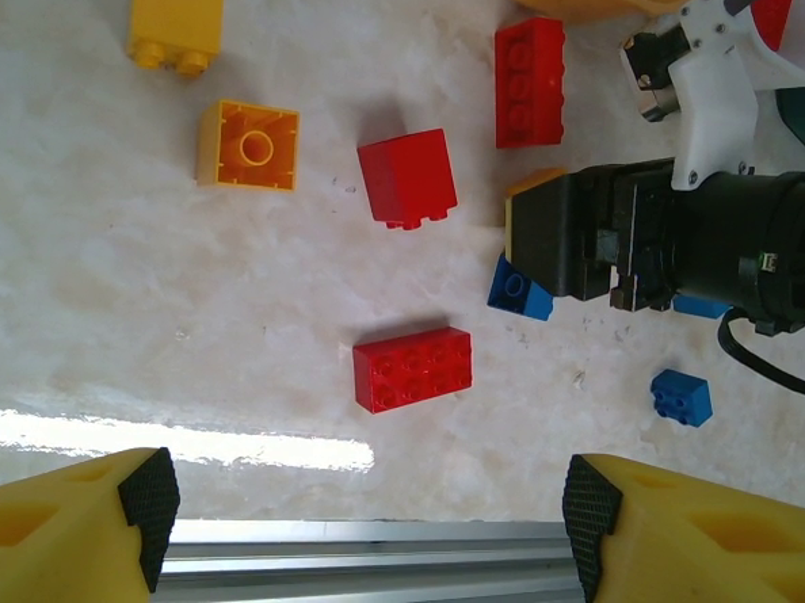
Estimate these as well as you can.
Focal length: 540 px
Measure how far the red lego at <400, 371> is from the gripper's fingertips. Round it. 7 inches.
Measure how far the blue lego at <680, 393> is from the gripper's fingertips. Round it. 15 inches.
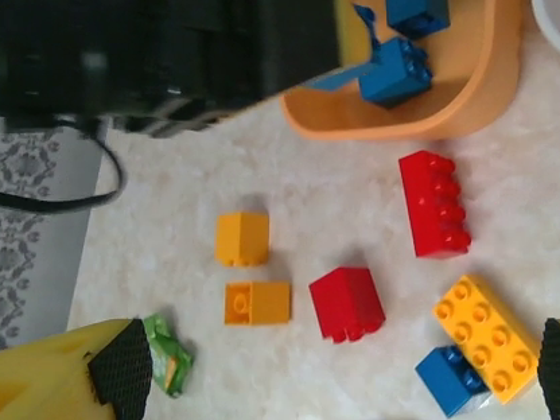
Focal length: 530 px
Measure how far the small yellow studded plastic brick at <252, 302> is from the gripper's fingertips. Round it. 12 inches.
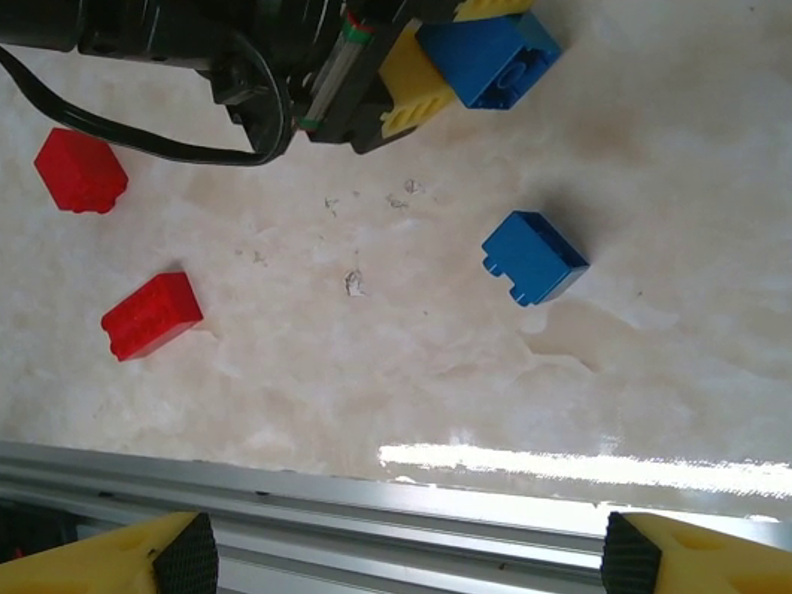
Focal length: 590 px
Measure how far the red cube at <81, 170> is from the gripper's fingertips. Round it. 13 inches.
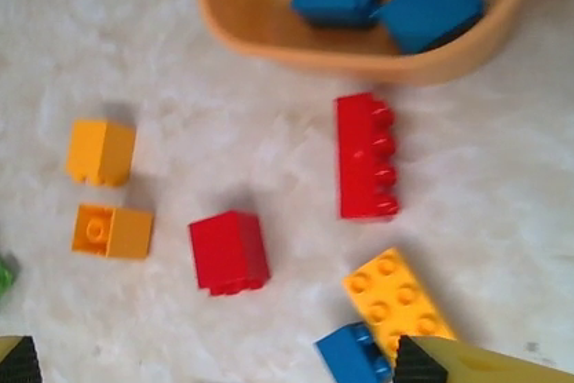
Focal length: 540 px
Measure how far the small yellow studded plastic brick at <394, 303> is from the gripper's fingertips. Round it. 7 inches.
